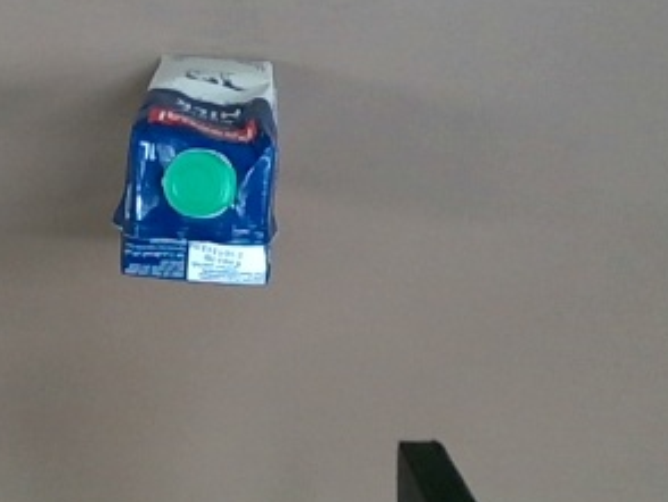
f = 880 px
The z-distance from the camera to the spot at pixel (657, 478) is 73 cm.
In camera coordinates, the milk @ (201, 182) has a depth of 40 cm.
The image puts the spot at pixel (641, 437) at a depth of 72 cm.
